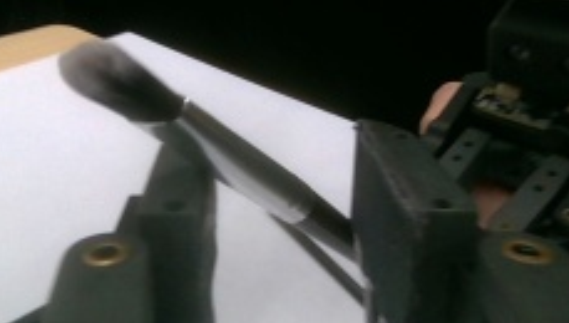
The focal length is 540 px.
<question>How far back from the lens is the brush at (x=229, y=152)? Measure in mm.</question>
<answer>about 84mm</answer>
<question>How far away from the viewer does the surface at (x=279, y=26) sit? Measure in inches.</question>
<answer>about 42.9in</answer>
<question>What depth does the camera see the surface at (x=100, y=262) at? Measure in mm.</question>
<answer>about 65mm</answer>
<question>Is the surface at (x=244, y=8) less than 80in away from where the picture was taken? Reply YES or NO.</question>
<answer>YES</answer>
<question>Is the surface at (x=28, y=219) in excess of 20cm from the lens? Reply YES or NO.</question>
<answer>YES</answer>
